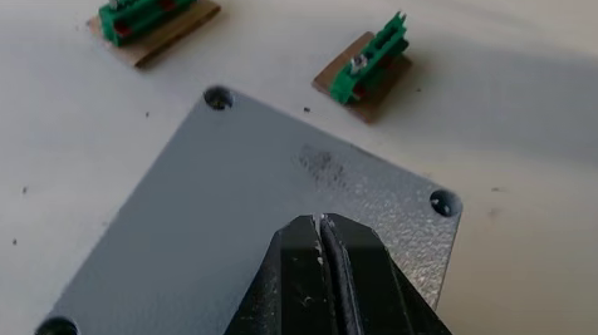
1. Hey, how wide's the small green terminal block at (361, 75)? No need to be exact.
13 millimetres
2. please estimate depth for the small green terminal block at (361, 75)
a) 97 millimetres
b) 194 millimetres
b)
